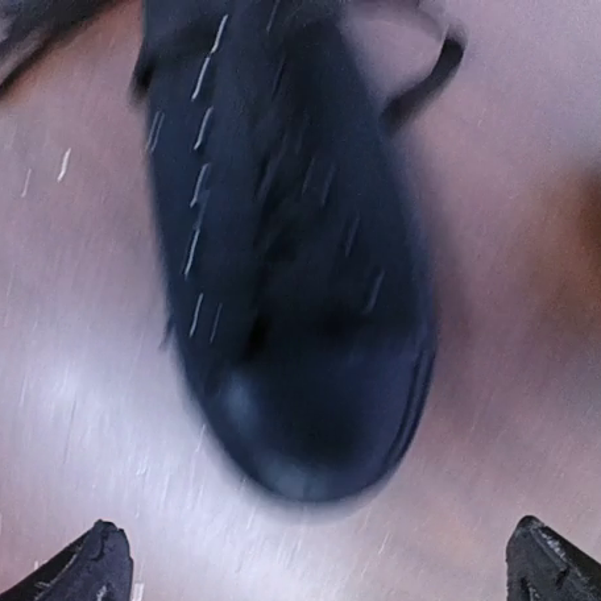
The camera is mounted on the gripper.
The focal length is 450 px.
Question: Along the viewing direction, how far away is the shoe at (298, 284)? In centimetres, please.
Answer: 14.7cm

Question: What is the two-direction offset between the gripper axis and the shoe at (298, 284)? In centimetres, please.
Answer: 0.6cm left and 3.7cm up

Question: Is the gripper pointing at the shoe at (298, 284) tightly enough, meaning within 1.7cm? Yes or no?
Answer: No

